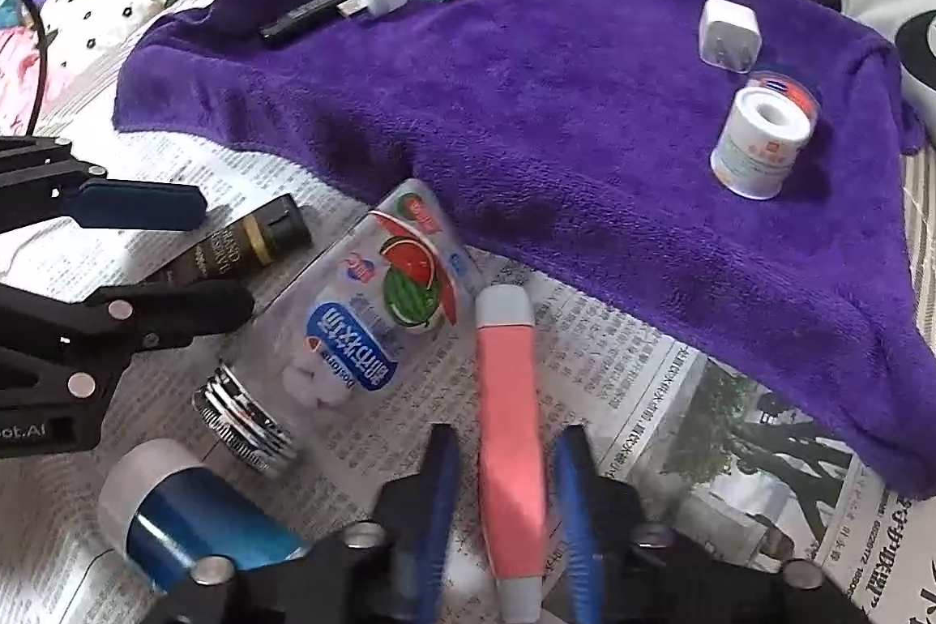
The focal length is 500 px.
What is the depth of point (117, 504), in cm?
8.2
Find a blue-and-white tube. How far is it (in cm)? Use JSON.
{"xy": [166, 510], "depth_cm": 8.2}
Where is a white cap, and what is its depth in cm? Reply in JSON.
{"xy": [157, 459], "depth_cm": 8.9}
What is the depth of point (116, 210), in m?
0.133
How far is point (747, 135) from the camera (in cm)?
14.5
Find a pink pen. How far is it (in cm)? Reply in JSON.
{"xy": [513, 480], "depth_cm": 11.2}
